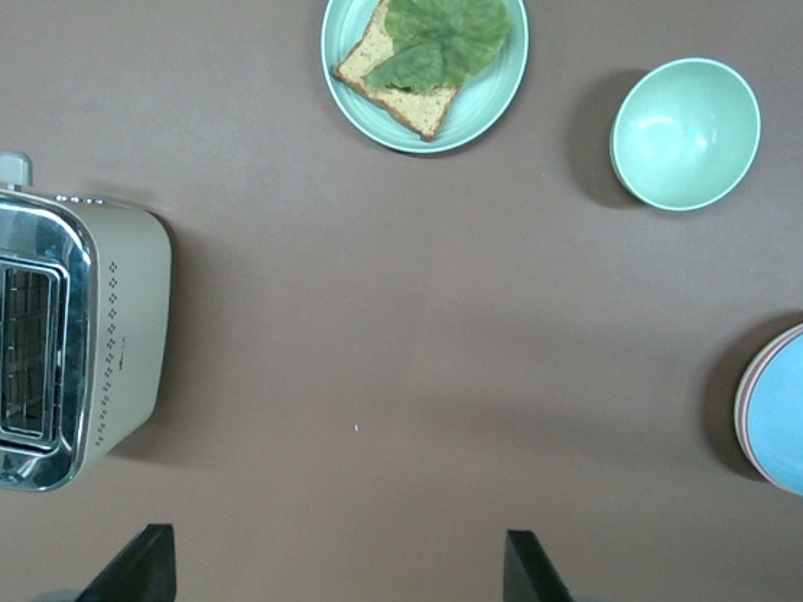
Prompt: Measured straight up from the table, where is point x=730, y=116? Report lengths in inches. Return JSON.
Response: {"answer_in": 1.3}

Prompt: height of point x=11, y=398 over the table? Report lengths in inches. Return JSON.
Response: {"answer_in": 6.5}

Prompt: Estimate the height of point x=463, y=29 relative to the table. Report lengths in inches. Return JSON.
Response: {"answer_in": 1.0}

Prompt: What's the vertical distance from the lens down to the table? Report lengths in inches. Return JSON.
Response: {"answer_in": 23.9}

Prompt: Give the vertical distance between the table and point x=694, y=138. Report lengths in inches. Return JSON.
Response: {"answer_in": 0.6}

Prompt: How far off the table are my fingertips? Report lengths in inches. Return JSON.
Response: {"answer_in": 18.0}

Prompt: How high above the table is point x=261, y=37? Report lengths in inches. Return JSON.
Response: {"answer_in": 0.0}

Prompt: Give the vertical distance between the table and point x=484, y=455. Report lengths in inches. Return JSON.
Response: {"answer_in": 0.0}

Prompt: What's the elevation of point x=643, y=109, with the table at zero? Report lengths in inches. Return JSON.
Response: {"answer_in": 0.8}

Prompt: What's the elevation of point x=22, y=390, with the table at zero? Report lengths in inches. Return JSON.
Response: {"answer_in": 6.2}

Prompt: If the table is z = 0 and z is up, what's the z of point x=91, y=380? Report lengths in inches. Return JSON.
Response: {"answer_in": 6.7}

